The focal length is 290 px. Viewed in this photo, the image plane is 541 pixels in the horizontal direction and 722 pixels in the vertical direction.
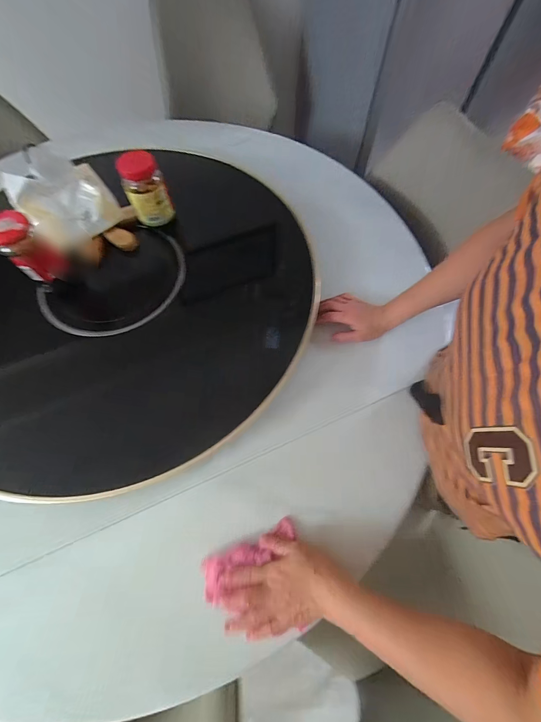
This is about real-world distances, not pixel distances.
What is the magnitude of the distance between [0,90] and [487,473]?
1822 mm

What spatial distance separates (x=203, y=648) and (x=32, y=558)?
0.933 ft

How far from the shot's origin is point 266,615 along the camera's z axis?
394mm

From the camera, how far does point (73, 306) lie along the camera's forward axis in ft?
1.87

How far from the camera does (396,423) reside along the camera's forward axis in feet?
1.67

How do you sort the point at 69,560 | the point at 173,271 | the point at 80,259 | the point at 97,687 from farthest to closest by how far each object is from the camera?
the point at 173,271
the point at 80,259
the point at 69,560
the point at 97,687

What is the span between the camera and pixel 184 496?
472 mm

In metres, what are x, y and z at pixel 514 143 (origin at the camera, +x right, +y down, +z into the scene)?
(1.361, -1.214, 1.590)

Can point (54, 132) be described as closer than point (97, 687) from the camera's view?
No

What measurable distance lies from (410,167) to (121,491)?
4.462ft

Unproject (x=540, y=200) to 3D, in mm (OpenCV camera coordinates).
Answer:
(234, -139, 247)

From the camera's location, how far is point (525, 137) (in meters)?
1.58

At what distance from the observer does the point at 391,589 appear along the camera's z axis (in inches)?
28.39

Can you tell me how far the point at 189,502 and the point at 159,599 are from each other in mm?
129

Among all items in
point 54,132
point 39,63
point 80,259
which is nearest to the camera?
point 80,259

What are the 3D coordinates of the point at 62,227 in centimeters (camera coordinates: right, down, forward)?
(-35.1, -22.7, 49.3)

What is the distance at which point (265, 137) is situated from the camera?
2.993 ft

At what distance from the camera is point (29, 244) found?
455 mm

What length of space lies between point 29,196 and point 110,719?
0.79 meters

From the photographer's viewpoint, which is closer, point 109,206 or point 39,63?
point 109,206

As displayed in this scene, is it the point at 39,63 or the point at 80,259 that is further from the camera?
the point at 39,63

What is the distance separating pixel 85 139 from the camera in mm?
1288

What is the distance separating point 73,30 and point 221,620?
1.44 m
